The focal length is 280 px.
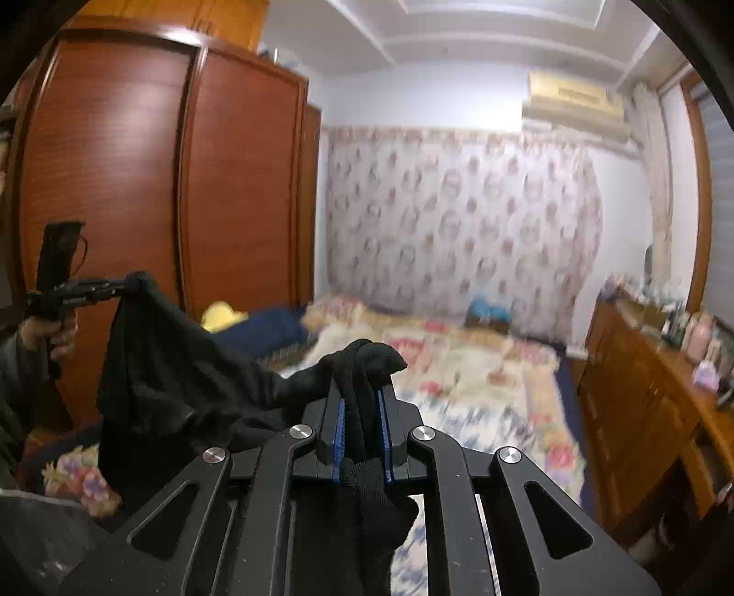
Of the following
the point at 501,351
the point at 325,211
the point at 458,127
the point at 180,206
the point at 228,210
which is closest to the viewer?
the point at 180,206

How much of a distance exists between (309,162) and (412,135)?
89.8 cm

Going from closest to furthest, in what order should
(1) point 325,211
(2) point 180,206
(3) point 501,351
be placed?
1. (2) point 180,206
2. (3) point 501,351
3. (1) point 325,211

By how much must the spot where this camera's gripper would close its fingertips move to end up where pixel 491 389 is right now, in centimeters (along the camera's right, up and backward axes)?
(52.4, -30.6, -87.7)

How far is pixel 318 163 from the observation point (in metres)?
2.30

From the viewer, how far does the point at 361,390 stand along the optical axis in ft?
0.33

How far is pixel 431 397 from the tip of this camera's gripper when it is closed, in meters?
0.93

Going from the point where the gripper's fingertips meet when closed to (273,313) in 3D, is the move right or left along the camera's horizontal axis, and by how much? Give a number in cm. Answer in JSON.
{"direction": "left", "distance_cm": 21.5}

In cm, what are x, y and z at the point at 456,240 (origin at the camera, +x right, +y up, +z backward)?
(75.1, 49.1, -206.4)

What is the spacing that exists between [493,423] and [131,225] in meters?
1.32

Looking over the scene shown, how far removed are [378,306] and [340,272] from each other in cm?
47.6

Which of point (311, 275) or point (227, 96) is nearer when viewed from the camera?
point (227, 96)

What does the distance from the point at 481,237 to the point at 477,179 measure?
0.45 metres

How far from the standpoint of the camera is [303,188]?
1.52 metres

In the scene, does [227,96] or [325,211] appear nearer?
[227,96]

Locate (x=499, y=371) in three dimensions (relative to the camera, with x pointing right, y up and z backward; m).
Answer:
(0.631, -0.305, -1.142)

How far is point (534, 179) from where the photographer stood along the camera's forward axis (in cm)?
163.2

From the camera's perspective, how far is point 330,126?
7.311 feet

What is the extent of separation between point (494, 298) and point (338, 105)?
2.19 m

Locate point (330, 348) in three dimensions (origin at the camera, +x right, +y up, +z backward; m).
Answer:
(-0.132, -0.204, -1.284)

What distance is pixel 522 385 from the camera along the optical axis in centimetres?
102.6

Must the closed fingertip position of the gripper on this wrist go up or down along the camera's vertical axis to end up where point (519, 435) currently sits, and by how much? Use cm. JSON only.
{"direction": "down", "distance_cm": 36.4}

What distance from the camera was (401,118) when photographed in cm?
195.6

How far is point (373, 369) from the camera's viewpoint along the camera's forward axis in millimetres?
106

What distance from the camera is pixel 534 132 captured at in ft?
4.94

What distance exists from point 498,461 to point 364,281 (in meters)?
2.46

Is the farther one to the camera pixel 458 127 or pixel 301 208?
pixel 458 127
